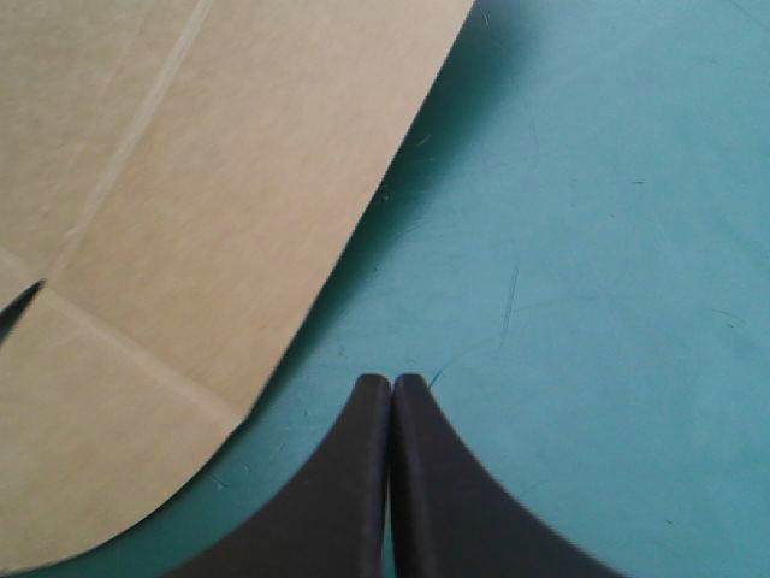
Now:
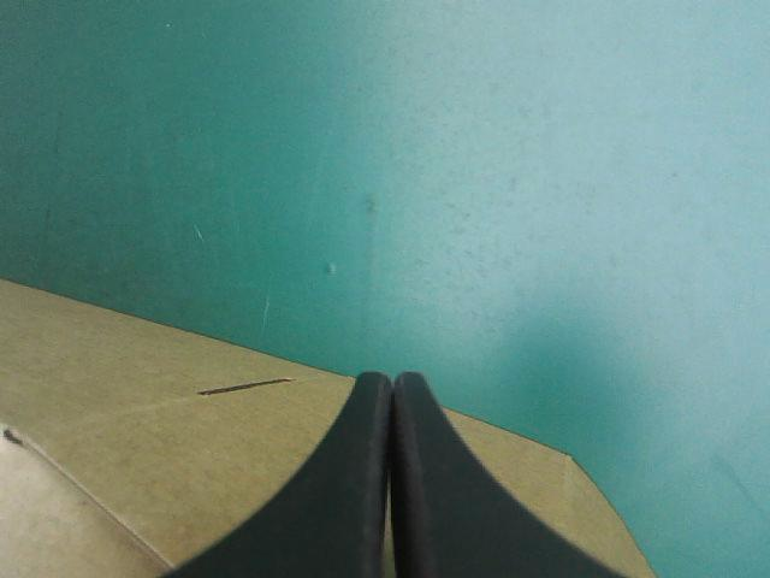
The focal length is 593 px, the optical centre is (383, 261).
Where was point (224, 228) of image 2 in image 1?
out of view
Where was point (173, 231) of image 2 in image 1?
out of view
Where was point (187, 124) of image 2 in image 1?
out of view
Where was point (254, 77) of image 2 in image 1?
out of view
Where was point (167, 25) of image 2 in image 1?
out of view
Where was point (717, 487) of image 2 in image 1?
[714, 17]
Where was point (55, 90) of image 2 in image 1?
out of view
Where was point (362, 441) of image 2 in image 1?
on the gripper
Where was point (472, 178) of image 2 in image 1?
out of view
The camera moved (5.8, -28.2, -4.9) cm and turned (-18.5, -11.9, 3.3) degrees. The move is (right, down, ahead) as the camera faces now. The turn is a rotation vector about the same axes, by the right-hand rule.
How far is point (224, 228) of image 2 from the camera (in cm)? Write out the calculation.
Same point in image 1: out of view, so can't triangulate
Depth by eye ~ 30.5 cm
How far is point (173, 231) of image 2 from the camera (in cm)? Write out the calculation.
Same point in image 1: out of view, so can't triangulate
Depth by eye ~ 31.4 cm
